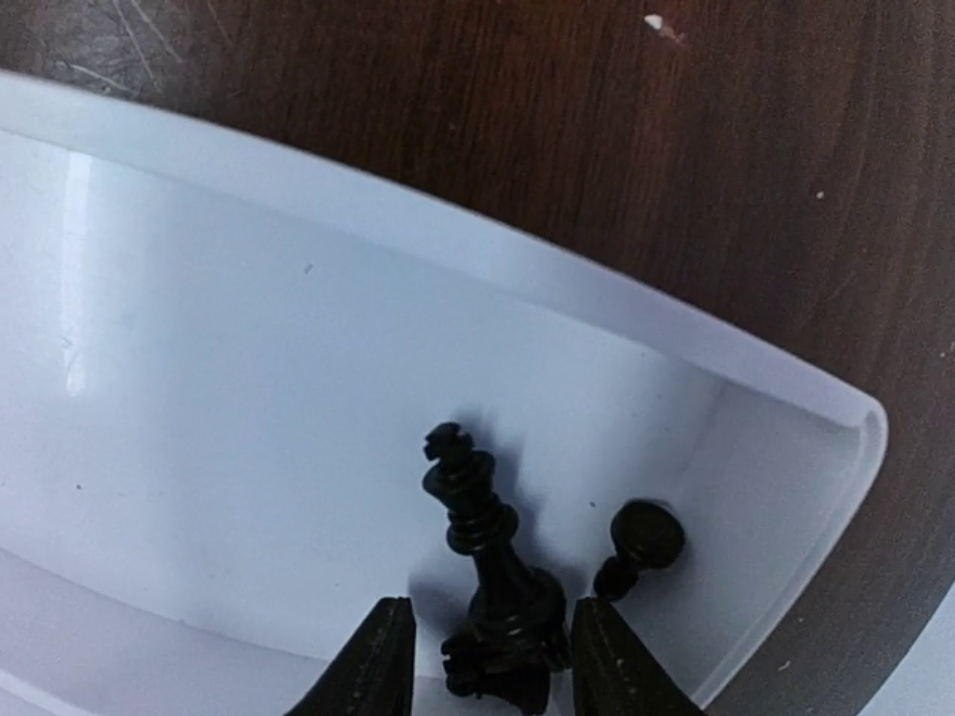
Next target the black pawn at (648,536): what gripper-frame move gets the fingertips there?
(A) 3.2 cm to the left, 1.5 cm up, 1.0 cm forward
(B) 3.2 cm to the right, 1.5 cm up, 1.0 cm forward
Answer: (B) 3.2 cm to the right, 1.5 cm up, 1.0 cm forward
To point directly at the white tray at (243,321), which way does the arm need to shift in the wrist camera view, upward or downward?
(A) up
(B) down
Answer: (A) up
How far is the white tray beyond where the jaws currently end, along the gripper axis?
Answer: 0.9 cm
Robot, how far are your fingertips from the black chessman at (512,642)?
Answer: 0.6 cm
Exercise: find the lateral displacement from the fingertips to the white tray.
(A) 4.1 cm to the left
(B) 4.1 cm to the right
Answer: (A) 4.1 cm to the left
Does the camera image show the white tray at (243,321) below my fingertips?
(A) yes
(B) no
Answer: (B) no
